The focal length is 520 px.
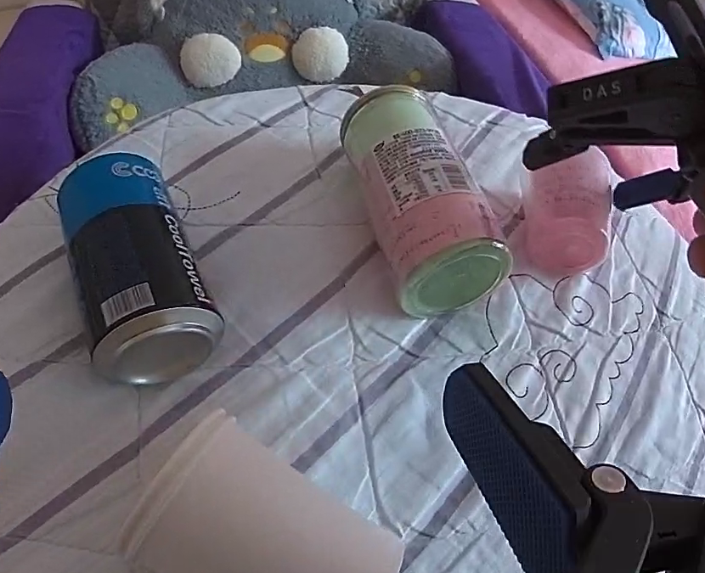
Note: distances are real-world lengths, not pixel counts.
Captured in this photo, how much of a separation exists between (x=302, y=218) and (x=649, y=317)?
245 millimetres

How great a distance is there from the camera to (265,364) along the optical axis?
0.26 m

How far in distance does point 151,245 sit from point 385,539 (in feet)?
0.53

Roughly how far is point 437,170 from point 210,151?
0.533ft

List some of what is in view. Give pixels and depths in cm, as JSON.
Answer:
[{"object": "white paper cup", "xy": [266, 534], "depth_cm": 16.4}, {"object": "pink cup", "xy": [567, 216], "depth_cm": 29.8}, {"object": "grey plush cushion", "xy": [262, 25], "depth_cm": 73.6}, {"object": "striped quilt", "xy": [321, 381], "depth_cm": 26.1}]

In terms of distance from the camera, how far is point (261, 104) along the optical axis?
1.257ft

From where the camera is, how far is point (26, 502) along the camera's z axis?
0.633 ft

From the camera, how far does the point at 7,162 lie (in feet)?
1.66

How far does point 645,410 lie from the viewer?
27.4cm

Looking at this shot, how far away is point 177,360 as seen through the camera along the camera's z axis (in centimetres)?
23.0

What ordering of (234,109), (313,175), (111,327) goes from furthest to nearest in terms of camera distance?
(234,109), (313,175), (111,327)

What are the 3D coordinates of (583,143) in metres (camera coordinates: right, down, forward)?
(0.121, -0.066, 0.243)

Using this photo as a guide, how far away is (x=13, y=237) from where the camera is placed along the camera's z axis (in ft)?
0.91

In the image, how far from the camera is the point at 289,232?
314 millimetres

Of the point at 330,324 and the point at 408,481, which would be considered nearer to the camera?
the point at 408,481

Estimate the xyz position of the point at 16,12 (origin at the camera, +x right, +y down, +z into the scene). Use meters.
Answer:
(-0.735, -0.617, 0.880)

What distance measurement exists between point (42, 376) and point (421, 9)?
90.2 centimetres

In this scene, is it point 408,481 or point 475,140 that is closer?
point 408,481
